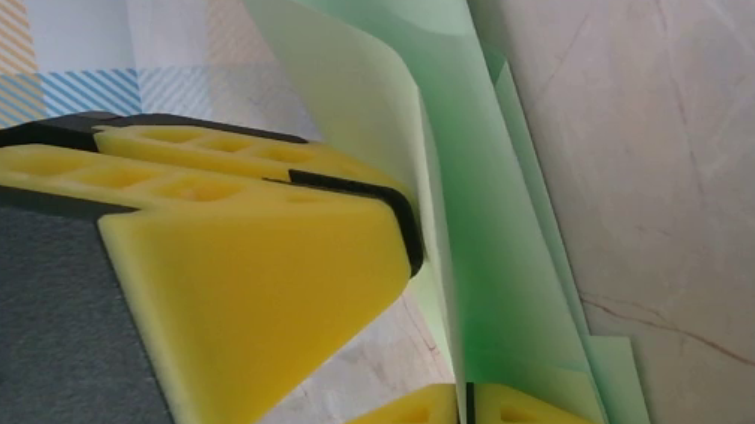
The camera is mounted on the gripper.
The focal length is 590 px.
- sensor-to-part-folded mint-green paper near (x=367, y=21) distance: 10.9 cm
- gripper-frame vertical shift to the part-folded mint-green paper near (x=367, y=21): 5.3 cm up
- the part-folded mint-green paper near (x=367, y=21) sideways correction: 1.9 cm to the left
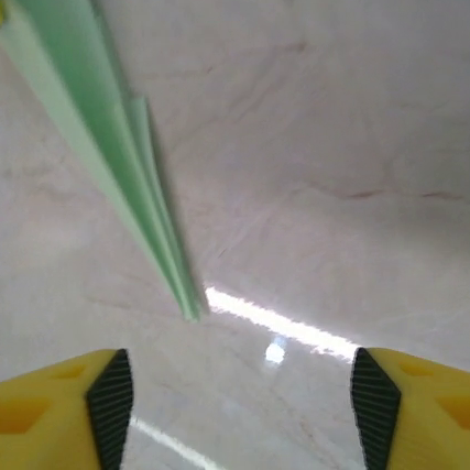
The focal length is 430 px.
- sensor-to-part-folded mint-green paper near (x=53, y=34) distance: 19.4 cm
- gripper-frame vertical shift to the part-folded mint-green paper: 5.7 cm up
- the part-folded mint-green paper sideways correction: 8.4 cm to the left
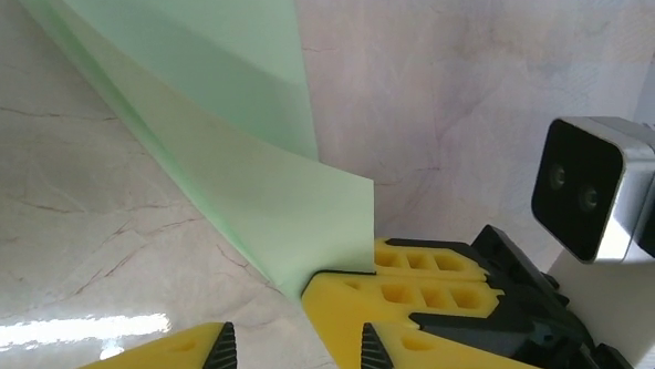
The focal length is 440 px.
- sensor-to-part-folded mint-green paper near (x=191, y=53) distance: 12.3 cm
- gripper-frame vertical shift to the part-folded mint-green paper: 5.0 cm up
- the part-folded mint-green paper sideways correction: 3.0 cm to the left
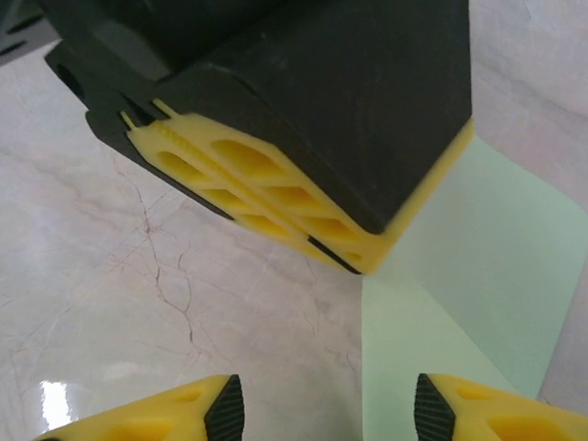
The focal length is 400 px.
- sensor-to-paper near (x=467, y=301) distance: 15.6 cm
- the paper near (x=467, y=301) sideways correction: 5.4 cm to the right
